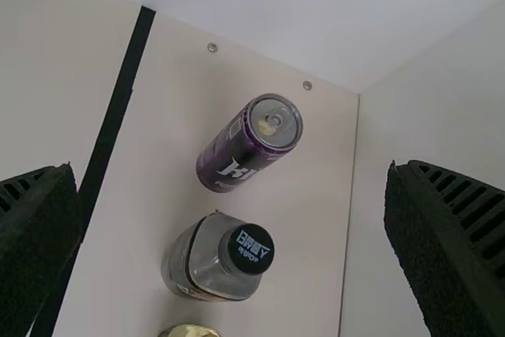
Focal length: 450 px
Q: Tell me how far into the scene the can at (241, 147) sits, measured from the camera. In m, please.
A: 0.402 meters
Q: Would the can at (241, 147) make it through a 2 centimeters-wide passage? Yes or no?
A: no
